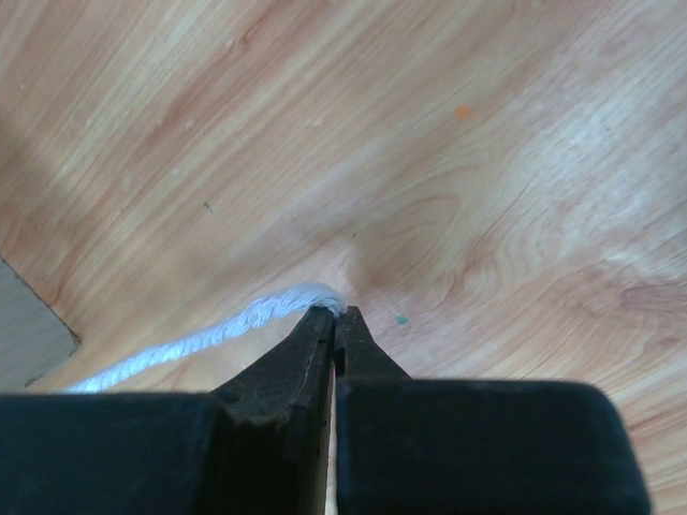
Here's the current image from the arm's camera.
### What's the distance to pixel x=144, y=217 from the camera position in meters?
0.180 metres

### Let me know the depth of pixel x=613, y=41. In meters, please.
0.118 metres

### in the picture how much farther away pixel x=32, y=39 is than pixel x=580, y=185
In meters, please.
0.032 metres

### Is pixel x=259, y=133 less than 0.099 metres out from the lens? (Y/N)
N

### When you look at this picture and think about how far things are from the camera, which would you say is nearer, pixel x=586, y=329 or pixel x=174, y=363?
pixel x=586, y=329

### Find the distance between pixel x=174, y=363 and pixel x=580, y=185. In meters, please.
0.174 metres

